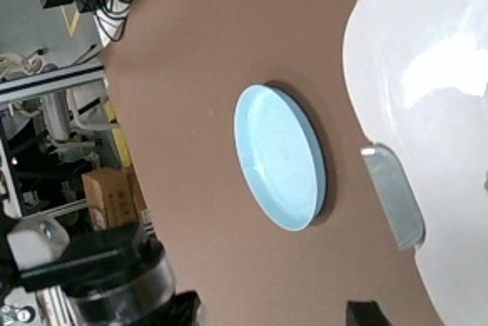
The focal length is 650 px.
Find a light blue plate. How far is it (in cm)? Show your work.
Location: (281, 157)
Edges: (257, 86), (304, 225)
Span in pixels = √((304 - 257)² + (225 - 86)²) = 147 px
Physical span ≈ 17.9 cm
Depth = focal length · physical span / span in pixels = 650 · 17.9 / 147 = 79.1 cm
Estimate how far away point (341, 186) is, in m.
0.712
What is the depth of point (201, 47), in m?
0.969
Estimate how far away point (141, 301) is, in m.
0.210
